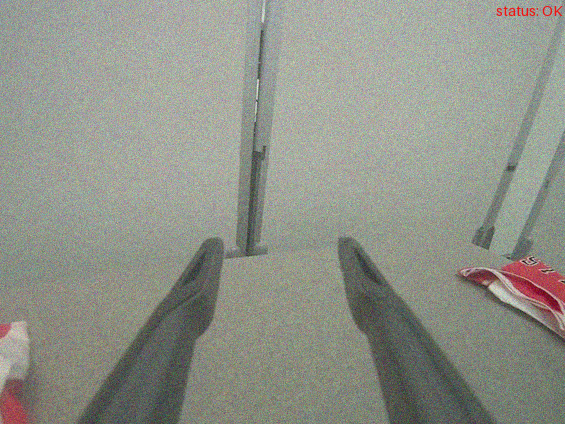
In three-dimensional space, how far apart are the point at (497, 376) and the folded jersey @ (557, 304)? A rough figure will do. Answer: Approximately 0.18 m
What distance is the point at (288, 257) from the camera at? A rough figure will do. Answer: Approximately 0.45 m
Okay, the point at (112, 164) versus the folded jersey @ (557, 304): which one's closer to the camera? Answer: The folded jersey @ (557, 304)
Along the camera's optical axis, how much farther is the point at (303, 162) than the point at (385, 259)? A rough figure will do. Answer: Approximately 0.26 m
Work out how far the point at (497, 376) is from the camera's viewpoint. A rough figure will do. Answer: Approximately 0.26 m
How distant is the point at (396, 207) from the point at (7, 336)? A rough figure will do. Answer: Approximately 0.90 m
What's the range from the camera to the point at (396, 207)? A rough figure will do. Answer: Approximately 0.90 m
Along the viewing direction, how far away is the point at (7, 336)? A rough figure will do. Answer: Approximately 0.22 m
